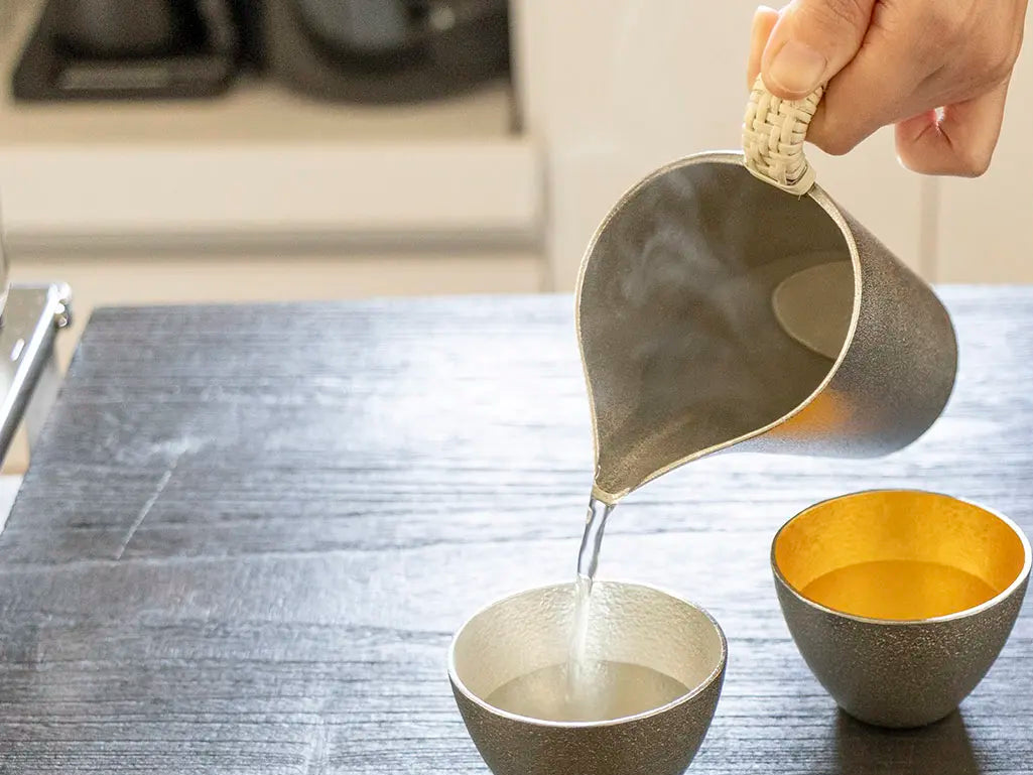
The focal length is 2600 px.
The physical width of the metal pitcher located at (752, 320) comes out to 3.9 inches.
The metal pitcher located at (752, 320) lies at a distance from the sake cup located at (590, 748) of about 6.2 inches.
